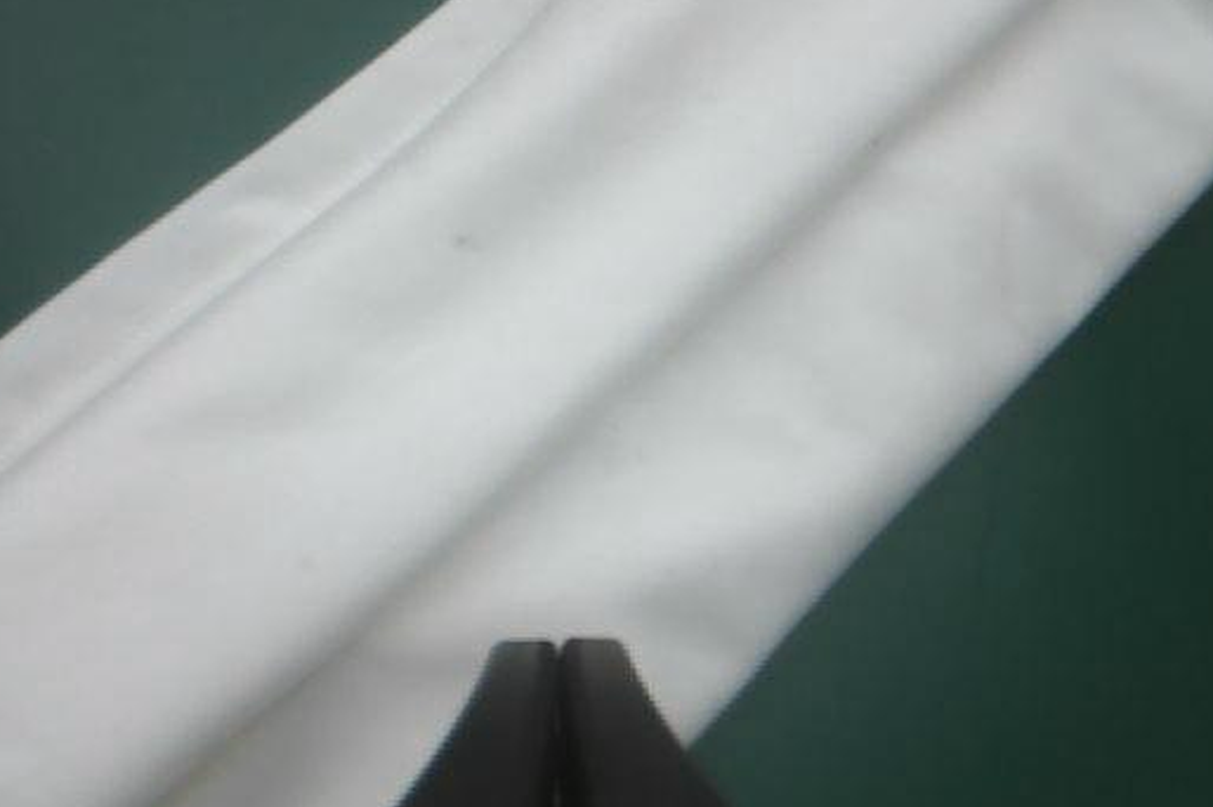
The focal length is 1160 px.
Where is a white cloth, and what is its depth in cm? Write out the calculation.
Position in the image: (758, 307)
Endpoints: (297, 123), (732, 690)
Size in pixels = sqrt((732 - 297)^2 + (690 - 123)^2) = 715 px
True size ≈ 13.4 cm
Distance = focal length * true size / size in pixels = 1160 * 13.4 / 715 = 21.7 cm
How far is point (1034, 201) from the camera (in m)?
0.24
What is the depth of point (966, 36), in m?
0.23
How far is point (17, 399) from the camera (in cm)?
20.7
